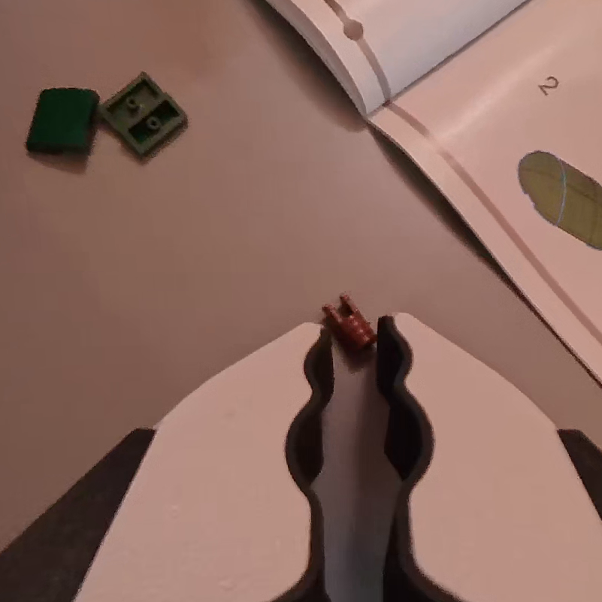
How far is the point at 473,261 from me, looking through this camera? The point at 473,261 sits about 154 millimetres away.
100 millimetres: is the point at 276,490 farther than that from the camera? No.
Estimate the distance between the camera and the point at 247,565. Maybe 70 millimetres.
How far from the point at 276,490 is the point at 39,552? Just about 30 millimetres.
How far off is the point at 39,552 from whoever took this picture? Approximately 75 millimetres.
